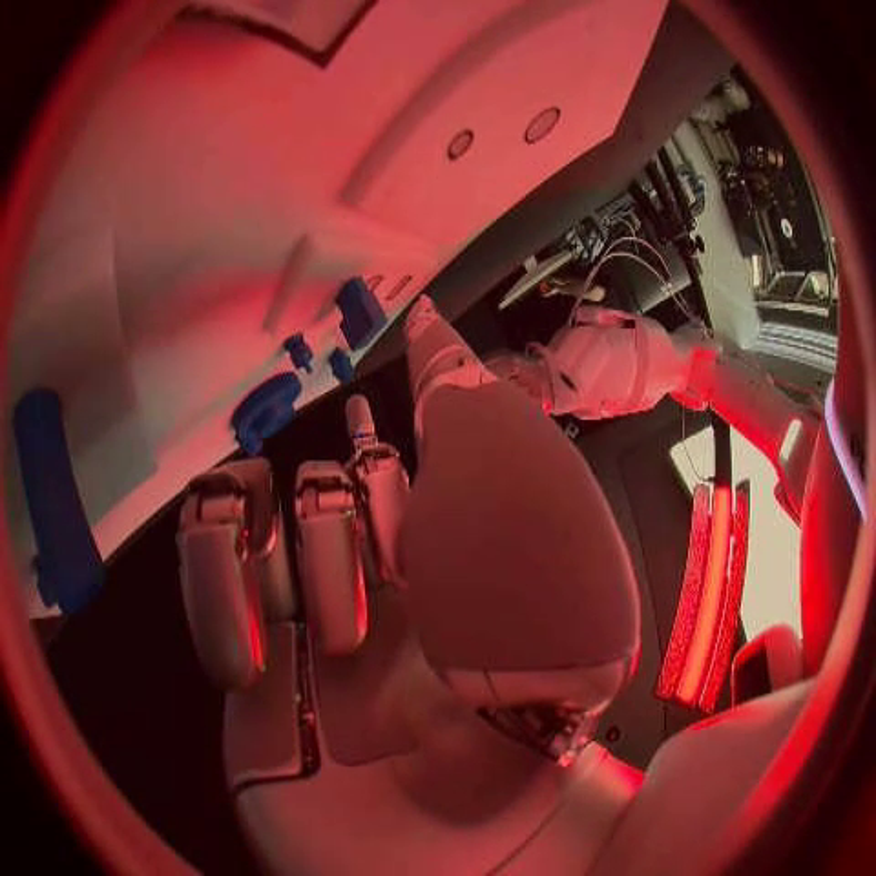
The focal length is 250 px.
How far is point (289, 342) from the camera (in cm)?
13.0
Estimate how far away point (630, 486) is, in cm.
176.2
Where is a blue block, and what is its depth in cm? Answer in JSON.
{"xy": [360, 309], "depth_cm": 11.3}
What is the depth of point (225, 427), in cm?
14.7
